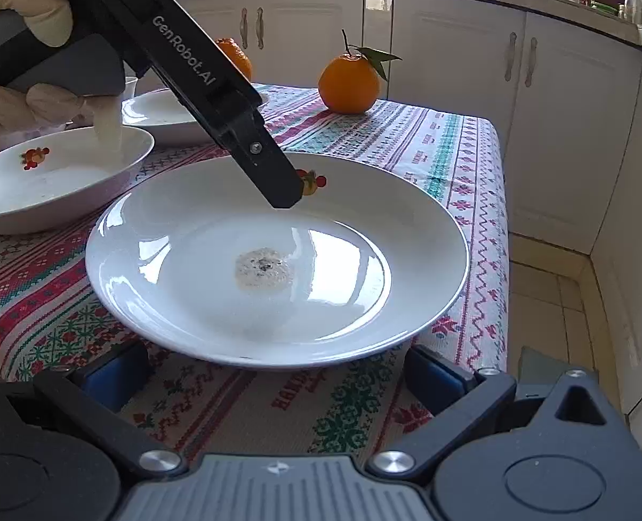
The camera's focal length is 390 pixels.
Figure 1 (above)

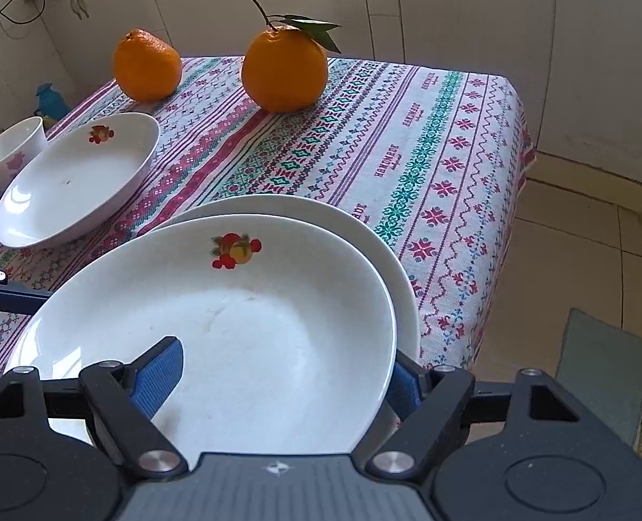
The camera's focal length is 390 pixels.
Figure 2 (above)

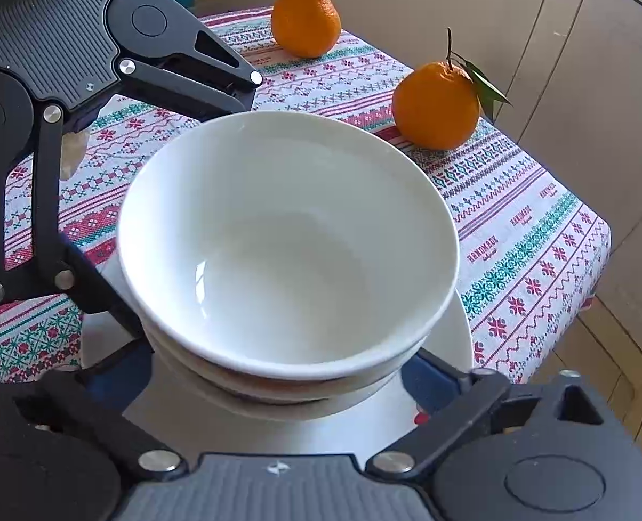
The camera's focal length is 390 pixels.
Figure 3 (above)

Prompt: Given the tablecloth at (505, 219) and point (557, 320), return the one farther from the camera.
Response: tablecloth at (505, 219)

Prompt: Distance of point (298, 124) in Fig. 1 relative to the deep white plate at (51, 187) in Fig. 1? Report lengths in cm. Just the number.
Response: 27.4

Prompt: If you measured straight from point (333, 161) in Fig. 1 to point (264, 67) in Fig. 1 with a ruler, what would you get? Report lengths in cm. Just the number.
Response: 111.0

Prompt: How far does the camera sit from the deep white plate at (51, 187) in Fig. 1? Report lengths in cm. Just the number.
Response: 26.9

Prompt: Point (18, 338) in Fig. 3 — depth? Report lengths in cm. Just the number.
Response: 17.9

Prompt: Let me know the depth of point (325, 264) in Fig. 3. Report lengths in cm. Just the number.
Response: 14.7

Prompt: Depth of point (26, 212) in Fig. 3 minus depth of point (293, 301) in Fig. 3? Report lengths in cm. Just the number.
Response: 9.1

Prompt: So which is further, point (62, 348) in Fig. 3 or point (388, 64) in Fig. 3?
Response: point (388, 64) in Fig. 3

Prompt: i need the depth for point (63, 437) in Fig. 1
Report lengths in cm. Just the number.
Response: 5.3

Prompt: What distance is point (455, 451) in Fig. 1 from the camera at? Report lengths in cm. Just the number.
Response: 5.9

